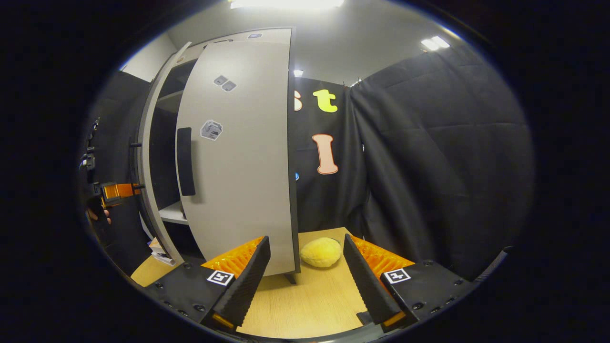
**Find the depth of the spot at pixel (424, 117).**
It's 568mm away.

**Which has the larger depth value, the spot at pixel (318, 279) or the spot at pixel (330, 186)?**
That would be the spot at pixel (330, 186).

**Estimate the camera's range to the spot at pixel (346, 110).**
1126mm, roughly.

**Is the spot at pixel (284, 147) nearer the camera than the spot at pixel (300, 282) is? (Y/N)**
Y

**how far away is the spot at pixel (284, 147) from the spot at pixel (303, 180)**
About 736mm apart.

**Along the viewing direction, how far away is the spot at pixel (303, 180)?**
Approximately 1063mm.

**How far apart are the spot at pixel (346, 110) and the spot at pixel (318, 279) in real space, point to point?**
Roughly 1283mm in a straight line.

